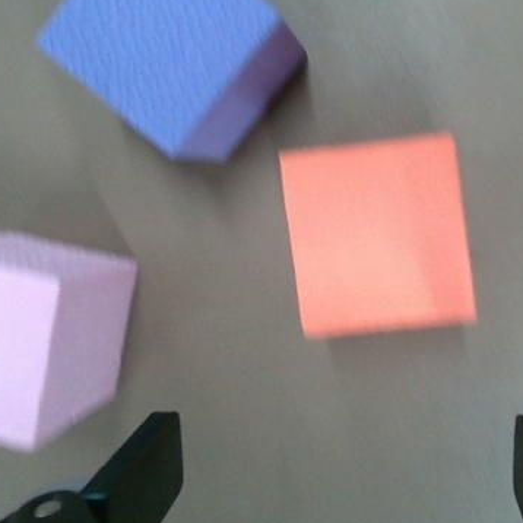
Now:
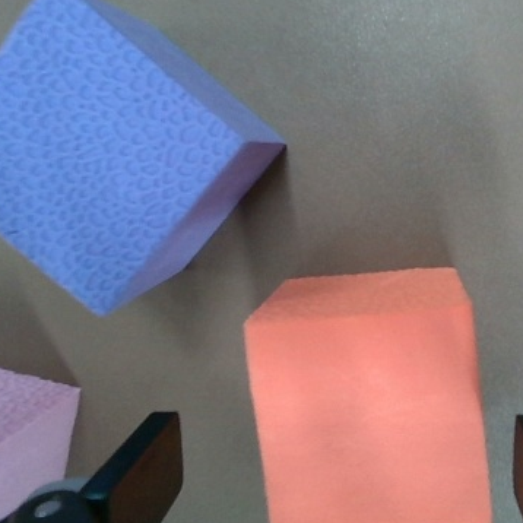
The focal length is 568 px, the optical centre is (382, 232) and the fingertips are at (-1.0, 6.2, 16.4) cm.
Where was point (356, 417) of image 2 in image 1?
[369, 229]
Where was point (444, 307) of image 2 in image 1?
[434, 139]
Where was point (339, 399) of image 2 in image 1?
[355, 216]
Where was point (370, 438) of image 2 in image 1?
[380, 246]
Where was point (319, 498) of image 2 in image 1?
[339, 295]
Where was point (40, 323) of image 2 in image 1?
[105, 207]
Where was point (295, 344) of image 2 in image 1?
[321, 174]
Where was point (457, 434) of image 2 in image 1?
[448, 241]
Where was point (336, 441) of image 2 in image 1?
[353, 248]
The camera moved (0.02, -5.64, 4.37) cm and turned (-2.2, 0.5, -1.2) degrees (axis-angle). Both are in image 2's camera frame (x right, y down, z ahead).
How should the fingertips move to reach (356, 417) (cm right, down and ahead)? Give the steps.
Same point in image 1: (369, 229)
Lens distortion: small
Without the rotation = (369, 229) rotated by (2.2, -0.5, 1.2) degrees = (364, 207)
Disparity in y = 207 - 417 = -210 px
Pixels from centre = 207 - 232 = -25 px
Depth = (focal length × move down - pixels from centre × move ahead) / disparity = (568 × (-5.64) - (-25) × 4.37) / (-210) = (-3203.52 - (-109.25)) / (-210) = -3094.27 / (-210) = 14.7 cm
Right of the camera = (x - centre x) × depth / focal length = (356 - 382) × 14.7 / 568 = -0.7 cm
Down from the camera = (y - centre y) × depth / focal length = (417 - 232) × 14.7 / 568 = 4.8 cm
Offset = (right, down, depth) - fingertips = (-0.7, 4.8, 14.7) - (-1.0, 6.2, 16.4) = (0.3, -1.4, -1.7) cm
Between the fingers? maybe
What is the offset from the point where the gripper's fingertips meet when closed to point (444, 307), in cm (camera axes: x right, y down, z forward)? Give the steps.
Same point in image 1: (434, 139)
Lens distortion: small
Without the rotation = (434, 139) rotated by (2.2, -0.5, 1.2) degrees = (432, 118)
Disparity in y = 118 - 307 = -189 px
Pixels from centre = 118 - 232 = -114 px
Depth = (focal length × move down - pixels from centre × move ahead) / disparity = (568 × (-5.64) - (-114) × 4.37) / (-189) = (-3203.52 - (-498.18)) / (-189) = -2705.34 / (-189) = 14.3 cm
Right of the camera = (x - centre x) × depth / focal length = (444 - 382) × 14.3 / 568 = 1.6 cm
Down from the camera = (y - centre y) × depth / focal length = (307 - 232) × 14.3 / 568 = 1.9 cm
Offset = (right, down, depth) - fingertips = (1.6, 1.9, 14.3) - (-1.0, 6.2, 16.4) = (2.6, -4.3, -2.1) cm
Between the fingers? no
